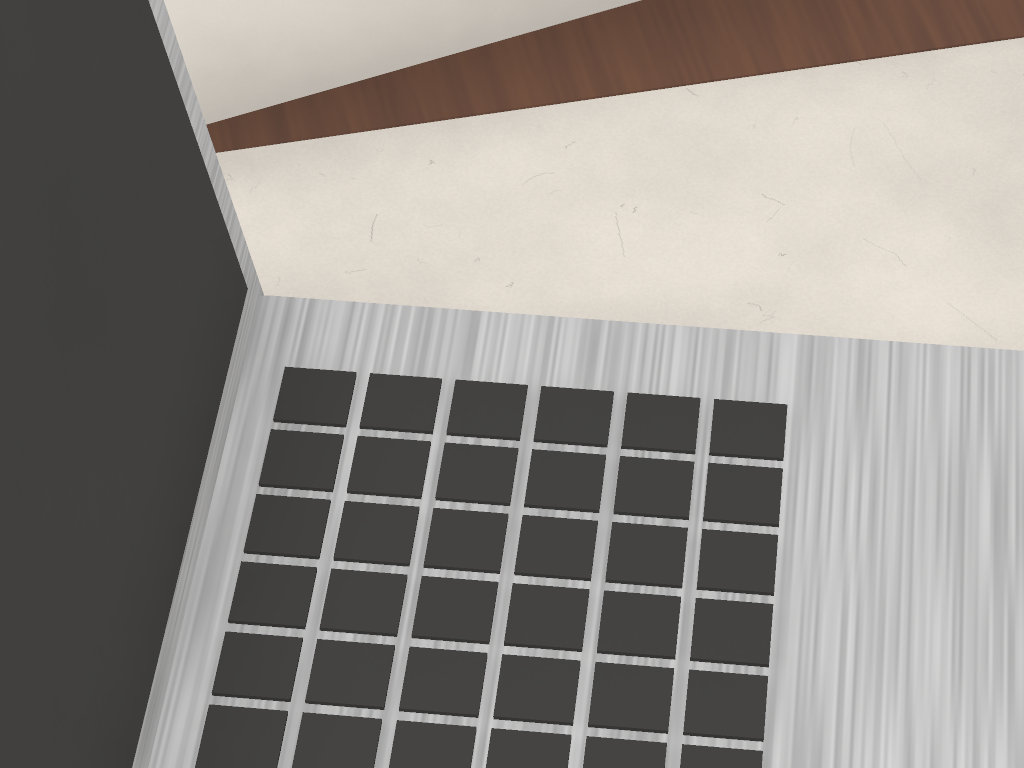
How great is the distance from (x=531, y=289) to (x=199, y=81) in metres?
0.099

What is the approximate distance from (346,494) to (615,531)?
0.058 meters

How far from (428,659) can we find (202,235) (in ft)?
0.348

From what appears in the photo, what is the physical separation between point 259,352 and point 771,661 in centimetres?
14.0

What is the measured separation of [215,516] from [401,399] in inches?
2.00

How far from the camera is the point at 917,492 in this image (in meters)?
0.677

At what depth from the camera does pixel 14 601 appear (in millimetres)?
561

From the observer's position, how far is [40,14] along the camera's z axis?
0.590 metres

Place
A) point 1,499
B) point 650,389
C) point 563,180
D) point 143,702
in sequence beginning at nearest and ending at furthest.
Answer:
point 1,499 < point 143,702 < point 650,389 < point 563,180

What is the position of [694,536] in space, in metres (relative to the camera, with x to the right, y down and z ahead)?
(0.038, 0.032, 0.668)

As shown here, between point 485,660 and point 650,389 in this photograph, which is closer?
point 485,660

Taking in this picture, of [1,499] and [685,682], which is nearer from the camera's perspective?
[1,499]

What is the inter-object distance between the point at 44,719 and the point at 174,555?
82mm

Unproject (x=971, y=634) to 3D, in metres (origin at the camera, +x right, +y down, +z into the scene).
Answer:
(0.094, 0.051, 0.649)

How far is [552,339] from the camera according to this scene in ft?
2.327

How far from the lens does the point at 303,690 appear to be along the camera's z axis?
2.102 ft

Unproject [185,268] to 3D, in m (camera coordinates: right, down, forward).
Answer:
(-0.068, -0.024, 0.666)

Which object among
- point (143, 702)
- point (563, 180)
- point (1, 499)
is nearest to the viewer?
point (1, 499)

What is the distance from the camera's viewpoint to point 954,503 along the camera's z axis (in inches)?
26.55

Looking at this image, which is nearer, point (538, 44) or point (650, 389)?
point (650, 389)

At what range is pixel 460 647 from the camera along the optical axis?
64.8cm

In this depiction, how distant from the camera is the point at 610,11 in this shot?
806 mm

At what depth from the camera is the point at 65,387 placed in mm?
592
